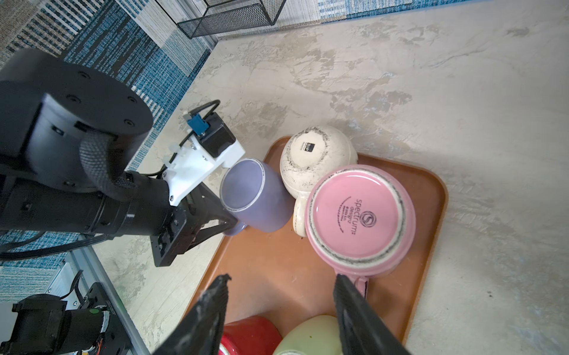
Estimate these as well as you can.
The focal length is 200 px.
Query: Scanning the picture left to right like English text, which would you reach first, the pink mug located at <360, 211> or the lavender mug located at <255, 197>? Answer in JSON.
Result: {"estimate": "the lavender mug"}
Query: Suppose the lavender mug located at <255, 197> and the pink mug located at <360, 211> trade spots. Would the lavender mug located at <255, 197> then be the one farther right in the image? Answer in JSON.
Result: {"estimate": "yes"}
